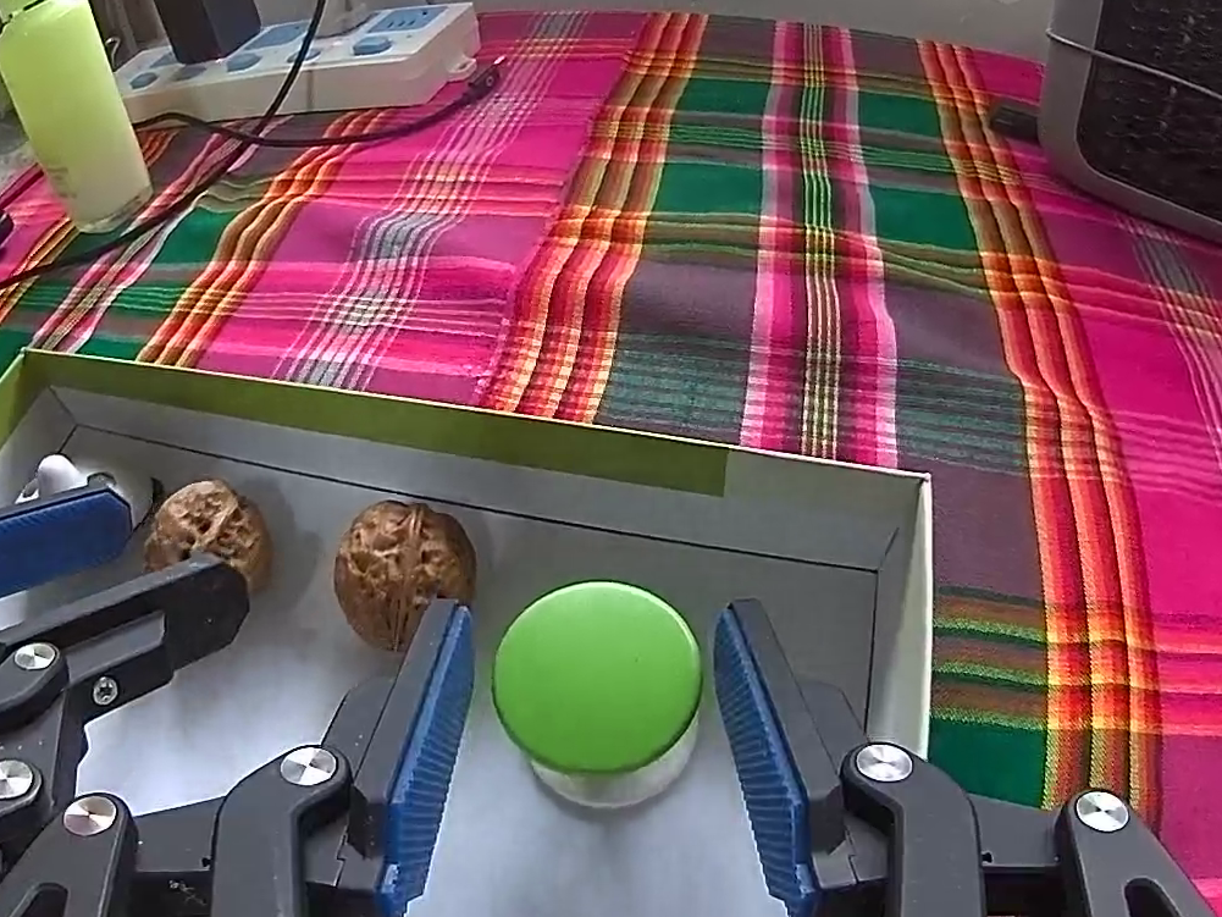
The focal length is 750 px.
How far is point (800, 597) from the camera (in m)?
0.15
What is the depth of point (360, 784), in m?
0.07
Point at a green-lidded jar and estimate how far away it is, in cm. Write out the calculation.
Position in the image: (600, 696)
Opposite edges: (491, 679), (698, 708)
Span in the image = √((698 - 491)² + (708 - 679)²) = 209 px
Actual span ≈ 3.3 cm
Distance = focal length · actual span / span in the image = 750 · 3.3 / 209 = 11.8 cm
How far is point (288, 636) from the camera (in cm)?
15.5
